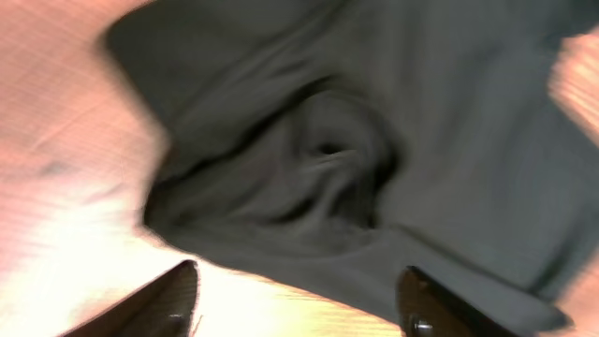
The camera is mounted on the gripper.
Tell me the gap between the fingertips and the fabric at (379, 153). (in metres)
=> 0.190
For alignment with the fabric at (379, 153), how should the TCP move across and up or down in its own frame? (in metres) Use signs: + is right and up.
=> (0.069, -0.033)
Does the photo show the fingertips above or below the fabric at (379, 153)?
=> below
